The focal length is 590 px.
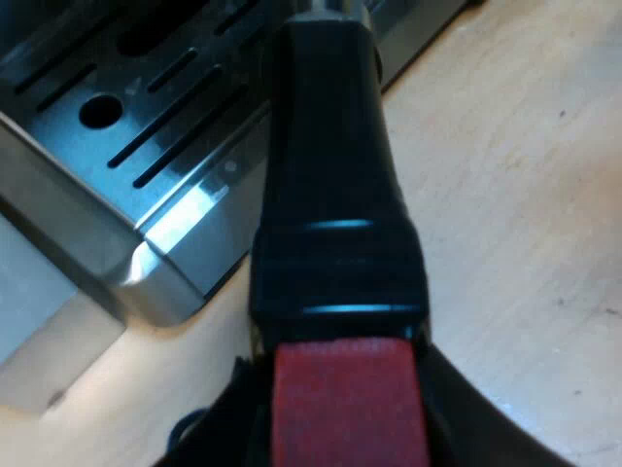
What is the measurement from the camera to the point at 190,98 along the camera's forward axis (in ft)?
0.855

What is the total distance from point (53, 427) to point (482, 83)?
10.79 inches

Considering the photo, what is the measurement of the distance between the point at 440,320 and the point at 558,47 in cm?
17.8

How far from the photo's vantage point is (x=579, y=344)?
25.9 centimetres

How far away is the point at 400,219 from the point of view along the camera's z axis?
9.0 cm

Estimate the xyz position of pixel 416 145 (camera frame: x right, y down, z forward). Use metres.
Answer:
(0.051, -0.054, 0.311)

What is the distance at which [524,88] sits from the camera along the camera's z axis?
32.2 cm

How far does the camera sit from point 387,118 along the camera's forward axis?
320mm

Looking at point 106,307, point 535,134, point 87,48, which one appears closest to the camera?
point 106,307

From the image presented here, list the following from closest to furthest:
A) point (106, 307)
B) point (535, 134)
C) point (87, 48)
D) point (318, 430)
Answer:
point (318, 430) → point (106, 307) → point (87, 48) → point (535, 134)

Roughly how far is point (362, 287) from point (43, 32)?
0.264m

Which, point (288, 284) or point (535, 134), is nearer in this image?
point (288, 284)

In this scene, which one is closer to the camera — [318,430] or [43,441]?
[318,430]

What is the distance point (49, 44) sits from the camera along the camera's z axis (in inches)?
11.02

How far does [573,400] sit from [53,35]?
0.287 meters

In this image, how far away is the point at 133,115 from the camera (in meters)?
0.258

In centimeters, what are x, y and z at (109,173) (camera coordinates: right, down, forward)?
(-8.6, -3.1, 24.5)

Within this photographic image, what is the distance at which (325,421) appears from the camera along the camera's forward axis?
0.249 feet

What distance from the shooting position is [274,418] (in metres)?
0.077

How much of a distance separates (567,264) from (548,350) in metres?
0.044

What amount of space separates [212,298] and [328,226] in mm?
199

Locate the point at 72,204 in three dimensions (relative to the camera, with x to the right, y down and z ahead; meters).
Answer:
(-0.101, -0.018, 0.243)
